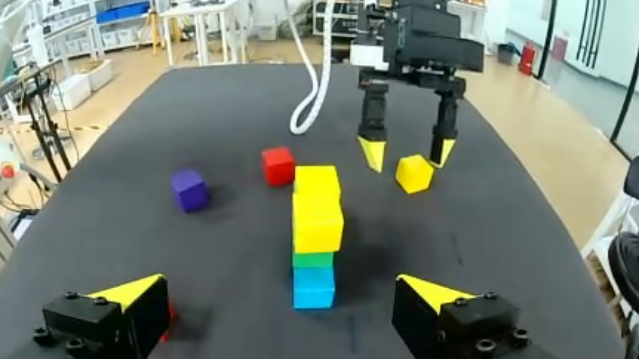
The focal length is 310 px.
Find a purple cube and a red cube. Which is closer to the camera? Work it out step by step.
Purple cube: pixel (189, 187), depth ≈ 31.0 cm
Red cube: pixel (277, 159), depth ≈ 35.1 cm
Depths: 31.0 < 35.1
Closer: purple cube
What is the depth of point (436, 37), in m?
0.240
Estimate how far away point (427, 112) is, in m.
0.517
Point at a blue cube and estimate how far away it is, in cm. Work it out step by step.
Location: (315, 285)
Opposite edges: (294, 288), (334, 288)
Span in the image = 334 - 294 = 40 px
True span ≈ 3.0 cm
Distance from the camera = focal length * true span / span in the image = 310 * 3.0 / 40 = 23.2 cm
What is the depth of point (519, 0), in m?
3.276
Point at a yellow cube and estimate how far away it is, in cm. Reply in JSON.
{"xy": [412, 174], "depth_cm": 33.6}
